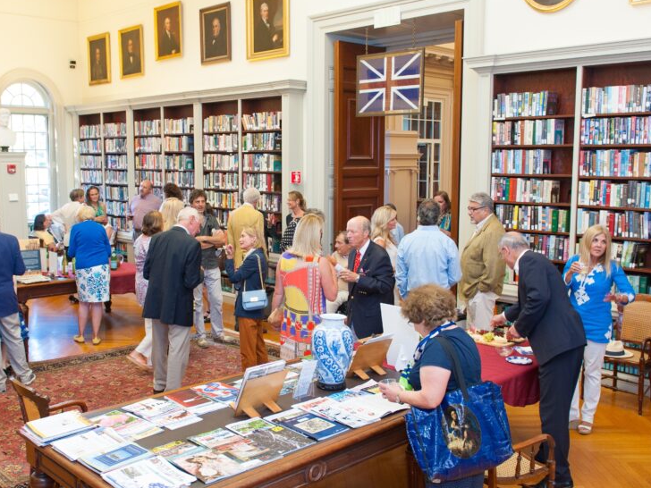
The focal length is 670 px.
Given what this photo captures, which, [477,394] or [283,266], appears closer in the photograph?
[477,394]

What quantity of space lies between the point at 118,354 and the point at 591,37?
5.81m

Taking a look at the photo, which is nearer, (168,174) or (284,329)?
(284,329)

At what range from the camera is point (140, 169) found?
1156 centimetres

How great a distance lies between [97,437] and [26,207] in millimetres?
9341

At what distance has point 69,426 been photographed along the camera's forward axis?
10.7 feet

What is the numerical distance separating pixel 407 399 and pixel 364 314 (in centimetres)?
229

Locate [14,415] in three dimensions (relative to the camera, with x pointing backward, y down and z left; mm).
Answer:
(-5626, 1424, 2585)

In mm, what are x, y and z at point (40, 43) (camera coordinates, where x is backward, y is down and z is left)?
(-12681, -3806, 5397)

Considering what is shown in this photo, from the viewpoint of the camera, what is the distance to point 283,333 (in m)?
5.18

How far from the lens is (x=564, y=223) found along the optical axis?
21.5 ft

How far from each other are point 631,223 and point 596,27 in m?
1.88

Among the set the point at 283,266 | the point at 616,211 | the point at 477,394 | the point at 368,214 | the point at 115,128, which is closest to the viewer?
the point at 477,394

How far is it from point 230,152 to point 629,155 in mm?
5615

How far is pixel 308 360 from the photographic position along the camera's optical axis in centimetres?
379

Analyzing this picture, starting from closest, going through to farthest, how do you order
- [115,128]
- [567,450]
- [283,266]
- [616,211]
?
[567,450] → [283,266] → [616,211] → [115,128]

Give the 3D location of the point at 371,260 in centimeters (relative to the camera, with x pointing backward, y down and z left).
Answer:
(-510, 12, -35)

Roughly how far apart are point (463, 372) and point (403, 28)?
20.2ft

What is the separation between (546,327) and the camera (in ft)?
13.2

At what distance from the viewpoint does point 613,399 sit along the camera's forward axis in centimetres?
602

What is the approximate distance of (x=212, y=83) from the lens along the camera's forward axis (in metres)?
10.4

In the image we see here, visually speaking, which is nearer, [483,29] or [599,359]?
[599,359]

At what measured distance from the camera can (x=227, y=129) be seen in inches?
387
